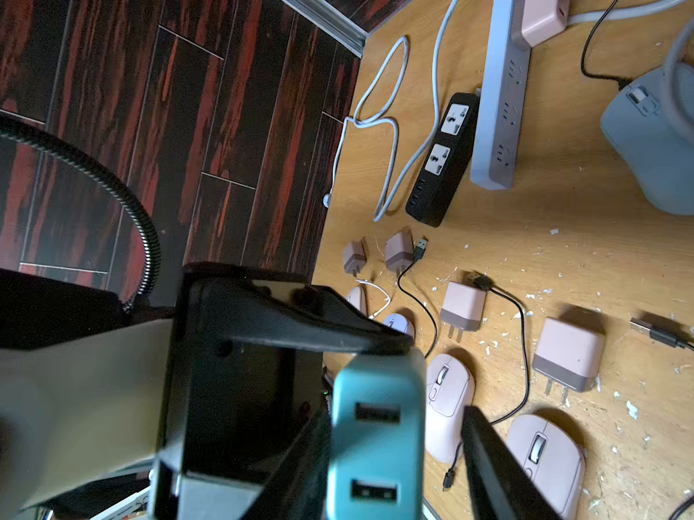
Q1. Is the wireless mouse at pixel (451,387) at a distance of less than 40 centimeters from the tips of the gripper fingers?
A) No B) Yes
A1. B

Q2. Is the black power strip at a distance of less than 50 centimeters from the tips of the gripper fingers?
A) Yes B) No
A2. A

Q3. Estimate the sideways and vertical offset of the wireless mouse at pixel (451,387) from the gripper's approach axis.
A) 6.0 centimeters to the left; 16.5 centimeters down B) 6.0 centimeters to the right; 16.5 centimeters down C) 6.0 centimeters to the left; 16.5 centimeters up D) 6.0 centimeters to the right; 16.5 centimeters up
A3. B

